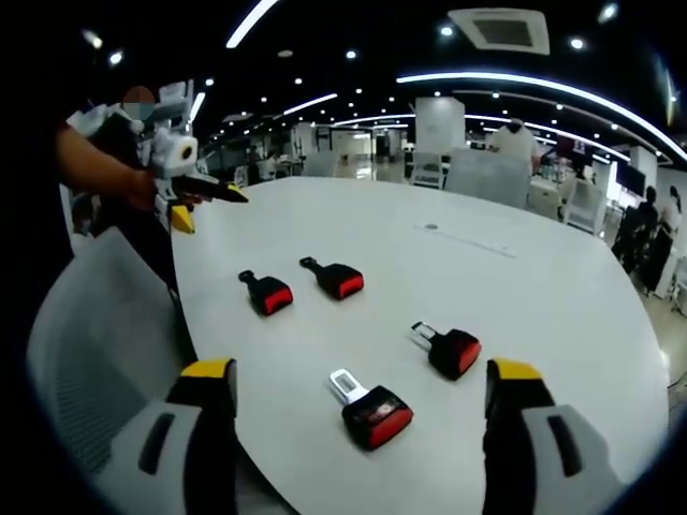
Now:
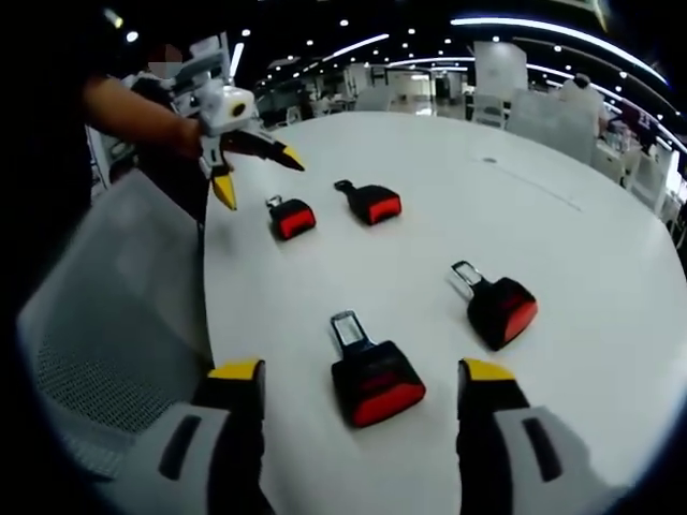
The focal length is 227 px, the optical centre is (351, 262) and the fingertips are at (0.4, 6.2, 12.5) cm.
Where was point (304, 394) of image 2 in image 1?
[321, 435]
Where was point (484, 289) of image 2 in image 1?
[439, 340]
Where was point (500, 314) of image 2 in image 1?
[453, 356]
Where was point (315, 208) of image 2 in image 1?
[290, 286]
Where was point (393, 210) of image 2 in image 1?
[357, 286]
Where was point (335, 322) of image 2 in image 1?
[333, 379]
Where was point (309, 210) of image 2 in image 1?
[287, 289]
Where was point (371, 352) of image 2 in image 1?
[368, 395]
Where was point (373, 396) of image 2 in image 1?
[378, 423]
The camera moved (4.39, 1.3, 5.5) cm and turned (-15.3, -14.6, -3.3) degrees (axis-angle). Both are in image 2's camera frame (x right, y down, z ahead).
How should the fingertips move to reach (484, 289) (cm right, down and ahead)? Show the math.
In image 1: (439, 340)
Lens distortion: too large to triangulate
Estimated depth ≈ 15.5 cm
Right of the camera ≈ 10.5 cm
Down from the camera ≈ 2.1 cm
From the fingertips = (right, down, depth) - fingertips = (10.5, 2.1, 15.5) - (0.4, 6.2, 12.5) = (10.1, -4.1, 3.0) cm
Between the fingers? no
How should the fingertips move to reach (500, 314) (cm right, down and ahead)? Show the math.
In image 1: (453, 356)
Lens distortion: too large to triangulate
Estimated depth ≈ 13.1 cm
Right of the camera ≈ 10.5 cm
Down from the camera ≈ 3.7 cm
From the fingertips = (right, down, depth) - fingertips = (10.5, 3.7, 13.1) - (0.4, 6.2, 12.5) = (10.1, -2.5, 0.6) cm
Between the fingers? no
